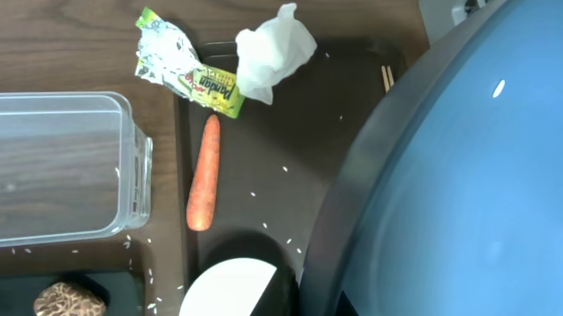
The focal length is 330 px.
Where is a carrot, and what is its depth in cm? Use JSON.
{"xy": [199, 211], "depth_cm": 35.0}
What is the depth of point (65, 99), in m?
0.296
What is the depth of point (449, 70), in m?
0.065
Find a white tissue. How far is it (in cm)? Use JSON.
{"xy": [275, 48], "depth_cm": 40.6}
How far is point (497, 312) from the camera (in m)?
0.138
